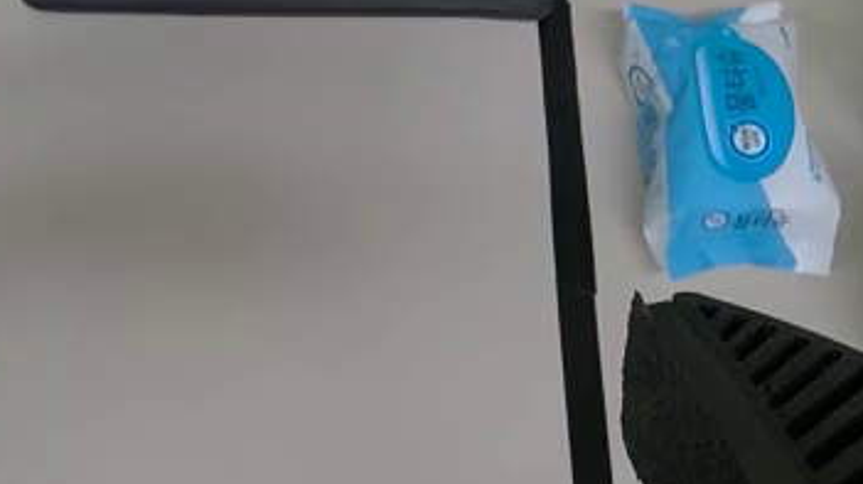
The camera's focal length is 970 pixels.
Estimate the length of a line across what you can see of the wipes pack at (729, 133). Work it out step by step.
True size: about 13.0 cm
Edge pixels: (714, 14), (747, 265)
Apparent size = sqrt((747 - 714)^2 + (265 - 14)^2) = 253 px
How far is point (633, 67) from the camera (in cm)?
50.3
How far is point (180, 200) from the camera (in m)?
0.491
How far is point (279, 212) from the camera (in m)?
0.489
